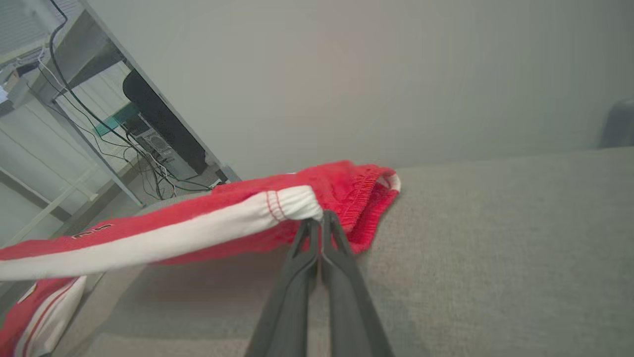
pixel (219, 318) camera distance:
21.6 cm
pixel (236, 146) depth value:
69.9 cm
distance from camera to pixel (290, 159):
67.3 cm
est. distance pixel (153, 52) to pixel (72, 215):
158.6 cm
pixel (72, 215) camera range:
149.7 cm
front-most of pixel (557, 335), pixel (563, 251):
pixel (557, 335)
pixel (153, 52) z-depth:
56.0 cm
